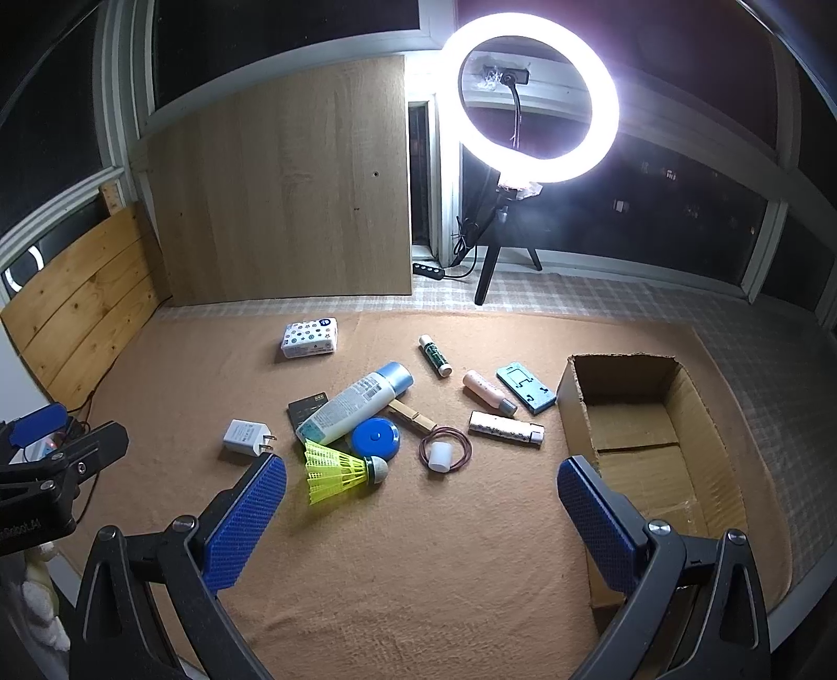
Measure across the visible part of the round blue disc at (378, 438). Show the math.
Physical size ≈ 5.1 cm
Edge pixels: (351, 434), (399, 441)
Size in the image = √((399 − 351)² + (441 − 434)²) = 49 px
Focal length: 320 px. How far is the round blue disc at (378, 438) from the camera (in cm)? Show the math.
Distance = focal length × physical size / size in the image = 320 × 5.1 / 49 = 33.3 cm
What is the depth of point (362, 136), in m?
0.391
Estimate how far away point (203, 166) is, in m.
0.409
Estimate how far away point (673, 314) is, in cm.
48.8
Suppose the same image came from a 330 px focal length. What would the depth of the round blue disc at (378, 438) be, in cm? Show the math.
Distance = focal length × physical size / size in the image = 330 × 5.1 / 49 = 34.3 cm
